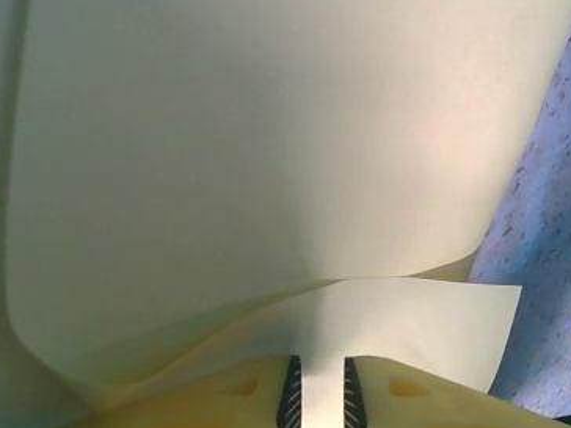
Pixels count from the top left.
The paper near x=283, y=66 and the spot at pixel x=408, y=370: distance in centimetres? My estimate is 4.4 cm.
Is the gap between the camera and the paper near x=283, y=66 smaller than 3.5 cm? No.
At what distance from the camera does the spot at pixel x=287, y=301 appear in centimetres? Depth: 8.8 cm.
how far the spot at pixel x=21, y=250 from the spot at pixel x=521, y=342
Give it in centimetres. That's roughly 15.4 cm.
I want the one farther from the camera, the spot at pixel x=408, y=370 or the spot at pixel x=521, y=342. The spot at pixel x=521, y=342 is further.
